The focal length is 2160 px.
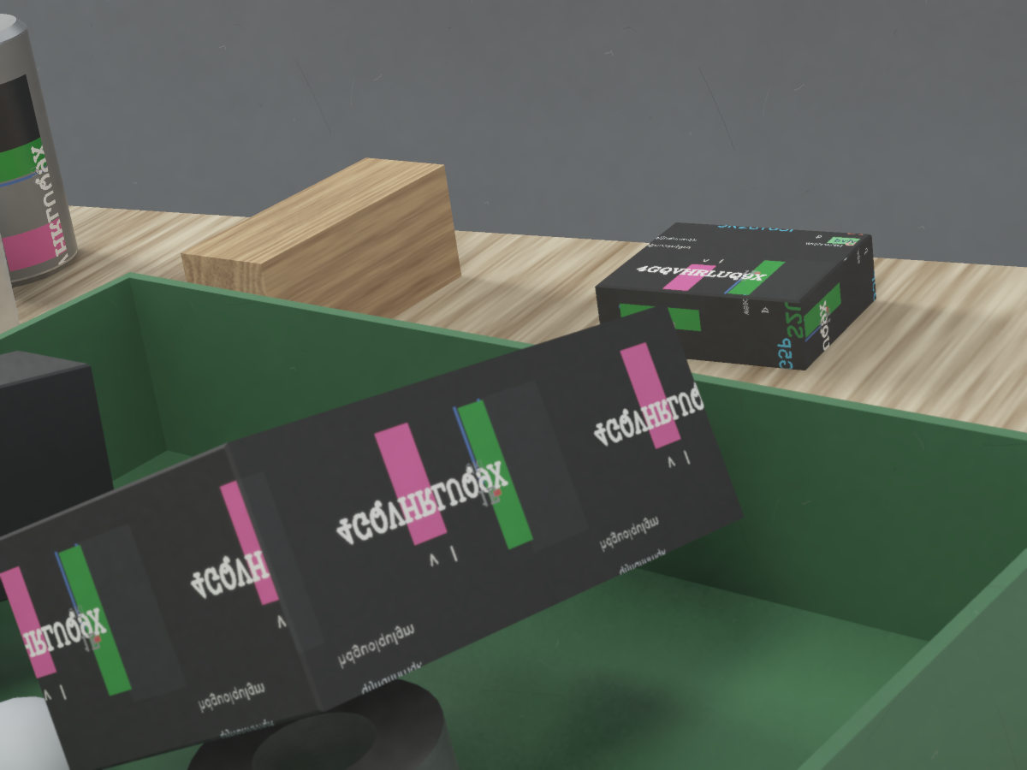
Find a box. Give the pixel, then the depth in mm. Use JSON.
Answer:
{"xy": [747, 290], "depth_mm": 837}

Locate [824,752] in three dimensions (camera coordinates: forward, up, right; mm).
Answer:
(462, -79, 67)

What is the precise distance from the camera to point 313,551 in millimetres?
484

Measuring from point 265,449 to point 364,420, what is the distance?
1.24 inches

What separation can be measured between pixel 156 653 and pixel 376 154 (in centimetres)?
82.2

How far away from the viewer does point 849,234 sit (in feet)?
2.879

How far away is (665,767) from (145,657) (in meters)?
0.158

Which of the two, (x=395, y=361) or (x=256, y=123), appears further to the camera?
(x=256, y=123)

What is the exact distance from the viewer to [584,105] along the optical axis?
3.991ft

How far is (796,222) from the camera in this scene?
46.44 inches

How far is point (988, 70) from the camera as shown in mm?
1088

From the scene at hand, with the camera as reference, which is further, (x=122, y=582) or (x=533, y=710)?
(x=533, y=710)

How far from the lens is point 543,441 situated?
54.7cm

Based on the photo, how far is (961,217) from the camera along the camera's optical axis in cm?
112.9

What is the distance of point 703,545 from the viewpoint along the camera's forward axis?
26.61 inches

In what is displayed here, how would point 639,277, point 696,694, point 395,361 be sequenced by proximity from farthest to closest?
1. point 639,277
2. point 395,361
3. point 696,694

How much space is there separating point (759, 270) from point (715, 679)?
0.862ft

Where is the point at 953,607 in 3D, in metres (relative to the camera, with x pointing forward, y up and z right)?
(0.623, -0.064, 0.127)
